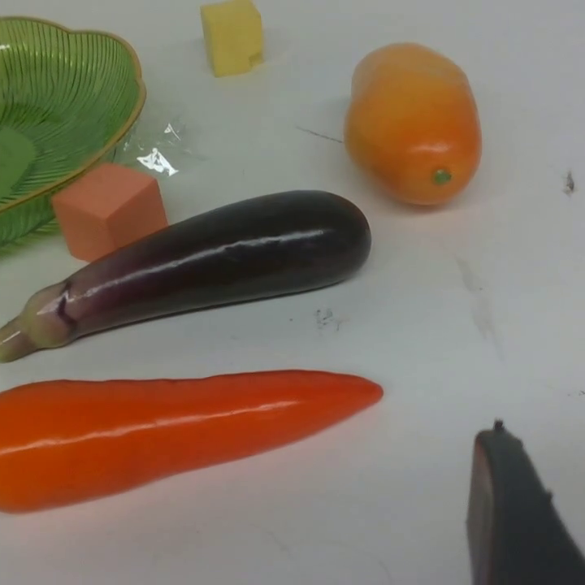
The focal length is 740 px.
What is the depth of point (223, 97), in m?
0.476
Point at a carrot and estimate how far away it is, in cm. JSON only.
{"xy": [69, 441], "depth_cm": 24.7}
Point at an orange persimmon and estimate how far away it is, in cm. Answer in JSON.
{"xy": [413, 140], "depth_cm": 33.3}
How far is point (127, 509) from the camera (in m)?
0.261
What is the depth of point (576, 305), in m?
0.316
